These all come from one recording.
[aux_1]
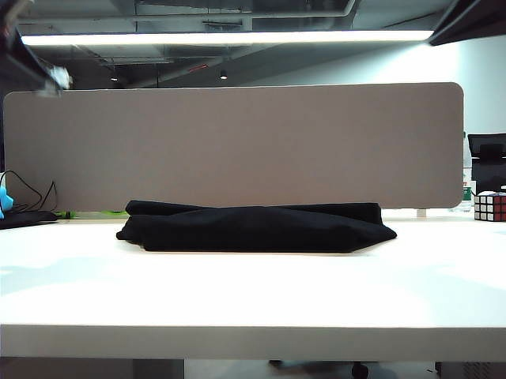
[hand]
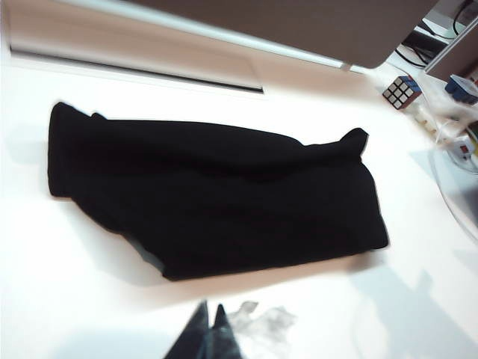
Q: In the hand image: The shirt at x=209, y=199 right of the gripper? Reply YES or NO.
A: NO
